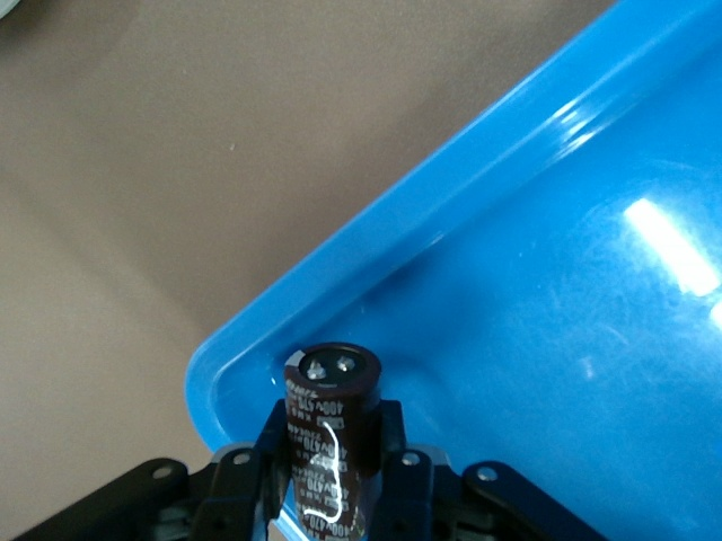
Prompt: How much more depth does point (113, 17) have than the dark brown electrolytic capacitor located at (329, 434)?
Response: The additional distance from the camera to point (113, 17), beyond the dark brown electrolytic capacitor located at (329, 434), is 0.036 m.

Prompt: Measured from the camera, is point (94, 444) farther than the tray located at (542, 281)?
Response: yes

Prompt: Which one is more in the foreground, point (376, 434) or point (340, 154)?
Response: Of the two, point (376, 434) and point (340, 154), the one nearest the camera is point (376, 434).

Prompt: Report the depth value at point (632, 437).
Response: The z-distance from the camera to point (632, 437) is 0.157 m.

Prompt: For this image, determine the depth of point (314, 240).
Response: The camera sees point (314, 240) at a depth of 0.169 m.

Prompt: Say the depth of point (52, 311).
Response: Point (52, 311) is at a depth of 0.221 m.

